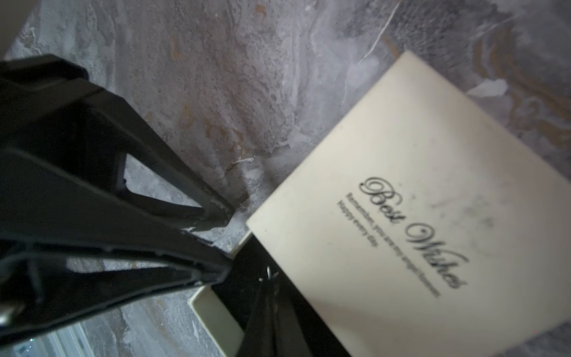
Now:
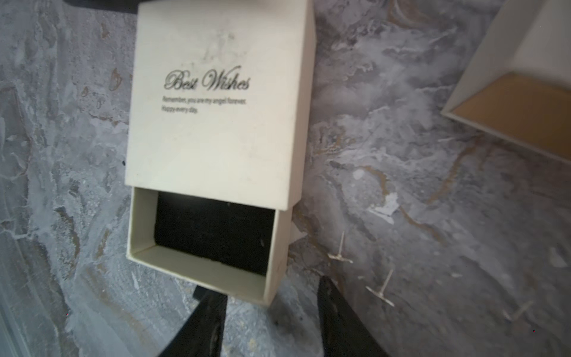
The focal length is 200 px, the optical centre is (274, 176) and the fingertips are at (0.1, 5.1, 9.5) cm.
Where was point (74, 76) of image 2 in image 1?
[136, 93]
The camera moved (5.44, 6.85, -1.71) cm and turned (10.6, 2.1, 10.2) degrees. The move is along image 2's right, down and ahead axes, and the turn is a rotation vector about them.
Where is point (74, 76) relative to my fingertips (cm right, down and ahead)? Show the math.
Same point in image 1: (136, 93)
Lens distortion: small
Corrected for the turn = (136, 93) rotated by (-10.6, -2.1, -10.2) degrees = (123, 157)
Parallax in y = 157 - 76 = 81 px
Pixels from centre = 157 - 176 = -19 px
Depth = (focal length · move down - pixels from centre · move ahead) / parallax = (200 · 6.85 - (-19) · (-1.71)) / 81 = (1370 - 32.49) / 81 = 1337.51 / 81 = 16.5 cm
Right of the camera ≈ -16.5 cm
Down from the camera ≈ -7.7 cm
From the fingertips = (right, down, depth) - fingertips = (-16.5, -7.7, 16.5) - (0.1, 5.1, 9.5) = (-16.6, -12.8, 7.0) cm
Is that point where the fingertips would close? no
